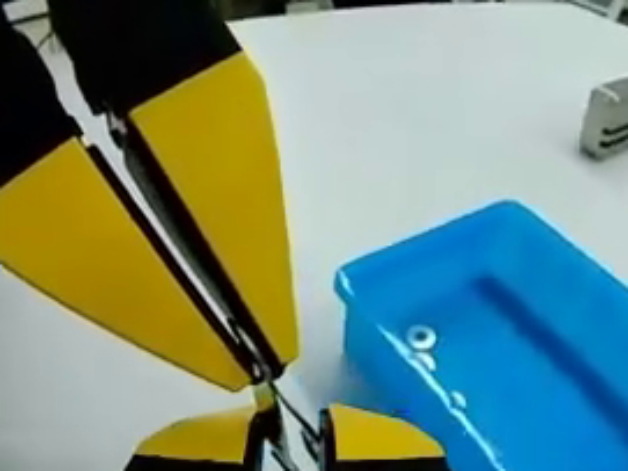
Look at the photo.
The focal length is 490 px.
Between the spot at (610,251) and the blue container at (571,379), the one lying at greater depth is the spot at (610,251).
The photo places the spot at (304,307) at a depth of 27.3cm.
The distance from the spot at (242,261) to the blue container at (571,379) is 22.7cm.
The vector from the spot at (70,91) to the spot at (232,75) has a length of 52.7cm.
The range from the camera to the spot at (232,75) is 6.7cm.
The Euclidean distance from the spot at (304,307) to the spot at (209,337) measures 20.4cm.
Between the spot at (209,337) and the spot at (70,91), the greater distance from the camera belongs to the spot at (70,91).
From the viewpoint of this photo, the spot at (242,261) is 7.1cm away.
